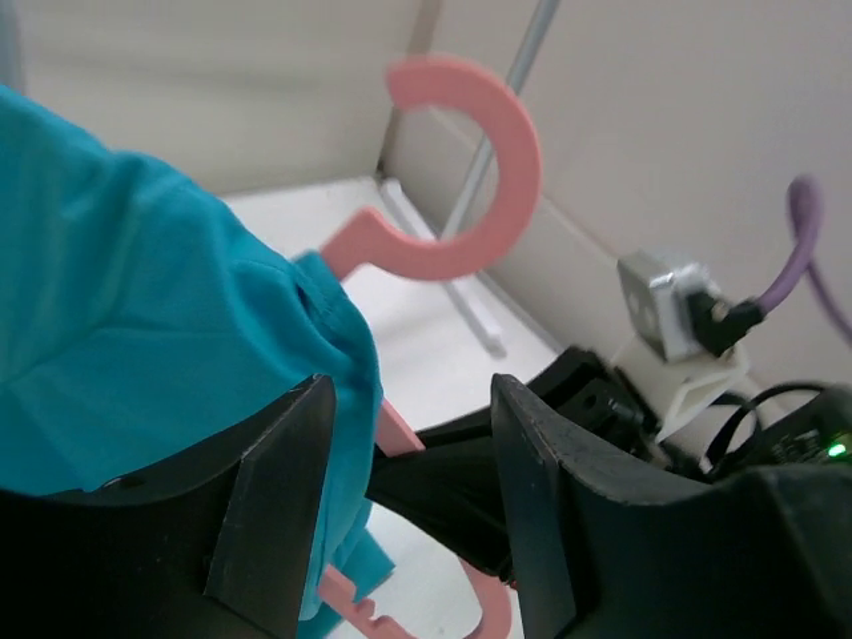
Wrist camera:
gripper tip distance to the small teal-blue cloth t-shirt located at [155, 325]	3.9 inches
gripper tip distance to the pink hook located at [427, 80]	4.0 inches
